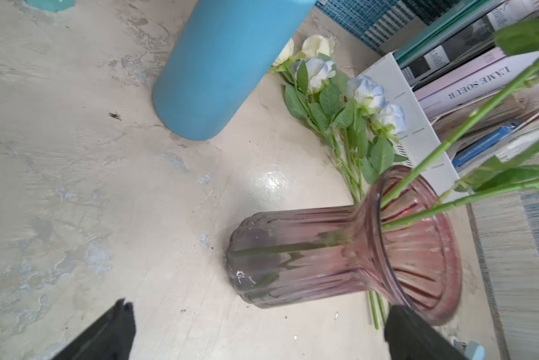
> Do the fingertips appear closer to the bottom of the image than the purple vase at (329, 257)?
Yes.
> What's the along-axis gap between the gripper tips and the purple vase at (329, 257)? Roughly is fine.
The purple vase at (329, 257): 10 centimetres.
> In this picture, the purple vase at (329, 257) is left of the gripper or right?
It's right for the purple vase at (329, 257).
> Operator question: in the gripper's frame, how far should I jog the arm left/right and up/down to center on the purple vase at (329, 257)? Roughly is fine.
Go 5 centimetres right and 7 centimetres down.
